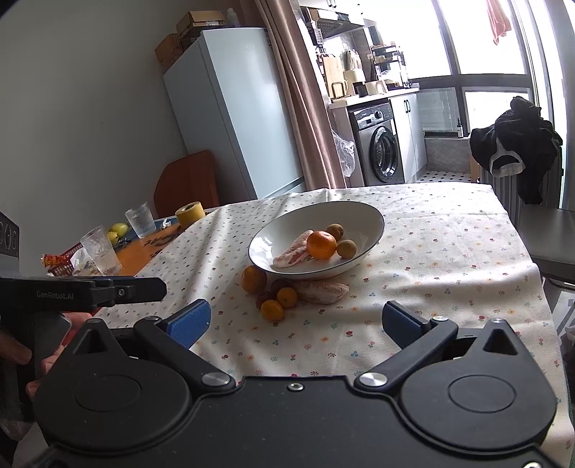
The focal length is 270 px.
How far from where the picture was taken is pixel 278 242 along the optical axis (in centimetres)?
44.9

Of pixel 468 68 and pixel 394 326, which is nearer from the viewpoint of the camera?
pixel 394 326

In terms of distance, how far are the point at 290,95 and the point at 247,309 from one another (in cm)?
123.0

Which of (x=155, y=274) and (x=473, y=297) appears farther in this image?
(x=155, y=274)

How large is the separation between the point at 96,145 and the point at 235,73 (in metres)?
0.832

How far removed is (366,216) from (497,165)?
95.2 centimetres

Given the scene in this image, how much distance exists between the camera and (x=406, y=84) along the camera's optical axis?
2.256 meters

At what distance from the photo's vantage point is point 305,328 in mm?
288

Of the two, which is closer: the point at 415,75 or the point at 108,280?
the point at 108,280

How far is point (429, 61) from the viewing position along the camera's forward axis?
2.084 m

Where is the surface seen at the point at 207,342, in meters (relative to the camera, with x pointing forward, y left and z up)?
(0.302, 0.108, -0.130)

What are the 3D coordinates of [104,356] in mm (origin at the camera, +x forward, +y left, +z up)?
(55, 53, -33)

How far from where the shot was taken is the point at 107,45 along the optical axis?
3.095 feet

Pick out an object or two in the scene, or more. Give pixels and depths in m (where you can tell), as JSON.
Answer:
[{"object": "white bowl", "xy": [366, 216], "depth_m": 0.413}, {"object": "yellow tape roll", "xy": [190, 213], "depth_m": 0.700}, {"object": "snack packet", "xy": [57, 259]}]

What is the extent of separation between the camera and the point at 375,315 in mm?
271

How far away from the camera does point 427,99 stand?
2.341m

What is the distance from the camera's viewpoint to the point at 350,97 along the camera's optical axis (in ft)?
5.235

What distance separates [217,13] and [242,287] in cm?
140.7
